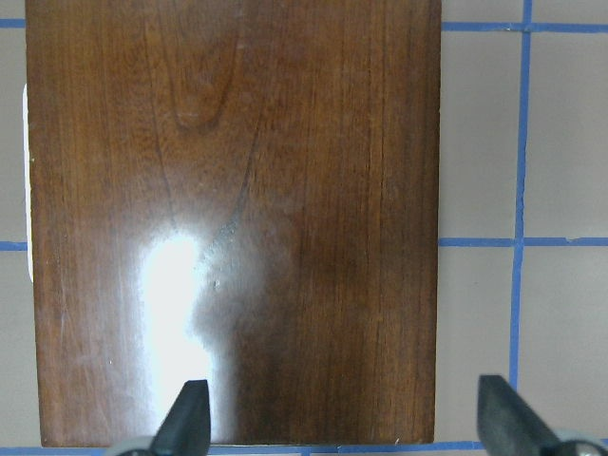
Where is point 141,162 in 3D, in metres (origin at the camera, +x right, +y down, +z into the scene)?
(-0.104, -0.042, 0.276)

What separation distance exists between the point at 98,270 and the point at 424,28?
0.841ft

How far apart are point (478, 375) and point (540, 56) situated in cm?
37.1

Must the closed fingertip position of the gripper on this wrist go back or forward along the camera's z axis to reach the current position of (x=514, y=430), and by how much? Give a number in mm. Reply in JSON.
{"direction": "back", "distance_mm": 41}

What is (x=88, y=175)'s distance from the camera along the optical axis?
276 mm

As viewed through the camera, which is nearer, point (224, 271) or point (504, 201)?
point (224, 271)

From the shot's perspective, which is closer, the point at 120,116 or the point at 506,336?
the point at 120,116

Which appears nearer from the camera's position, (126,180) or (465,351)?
(126,180)

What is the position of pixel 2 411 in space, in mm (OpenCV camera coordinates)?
(-348, 208, 500)

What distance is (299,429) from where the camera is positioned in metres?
0.290

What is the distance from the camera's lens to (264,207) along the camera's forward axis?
0.921ft

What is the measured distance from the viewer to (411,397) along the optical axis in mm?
291

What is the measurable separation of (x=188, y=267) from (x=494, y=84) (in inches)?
15.87

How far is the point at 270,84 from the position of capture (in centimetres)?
27.6

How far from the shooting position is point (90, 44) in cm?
27.1

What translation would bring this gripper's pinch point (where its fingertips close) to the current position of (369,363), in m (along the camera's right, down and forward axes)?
(0.029, 0.030, 0.129)

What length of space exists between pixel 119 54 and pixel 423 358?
273mm

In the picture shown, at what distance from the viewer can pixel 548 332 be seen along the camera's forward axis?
514mm

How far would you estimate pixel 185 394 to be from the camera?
0.134 meters

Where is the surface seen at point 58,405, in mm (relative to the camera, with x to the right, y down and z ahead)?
(-160, 113, 283)

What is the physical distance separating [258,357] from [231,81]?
0.177 meters

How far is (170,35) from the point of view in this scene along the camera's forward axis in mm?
273

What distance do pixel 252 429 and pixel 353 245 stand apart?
138 millimetres

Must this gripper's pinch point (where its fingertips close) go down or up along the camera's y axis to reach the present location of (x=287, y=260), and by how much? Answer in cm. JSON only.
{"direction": "up", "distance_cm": 3.8}

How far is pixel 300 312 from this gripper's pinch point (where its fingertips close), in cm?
12.6
